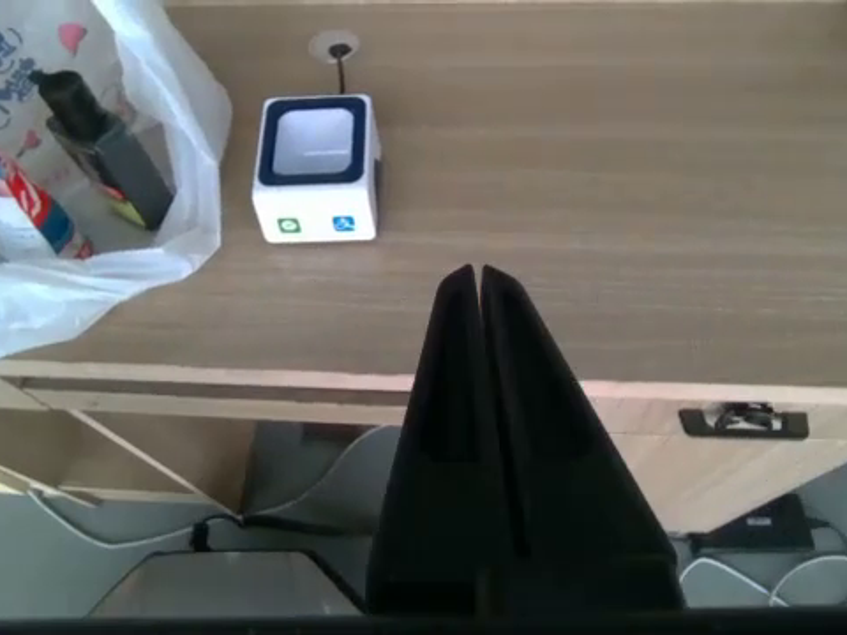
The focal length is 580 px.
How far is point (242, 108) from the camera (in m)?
0.596
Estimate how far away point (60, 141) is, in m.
0.446
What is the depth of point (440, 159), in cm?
54.5
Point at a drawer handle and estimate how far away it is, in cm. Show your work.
Pixel: (756, 422)
Edges: (680, 418), (807, 423)
Size in the image = √((807 − 680)² + (423 − 418)²) = 127 px
Real size ≈ 10.4 cm
Depth = focal length × real size ÷ size in the image = 580 × 10.4 ÷ 127 = 47.5 cm
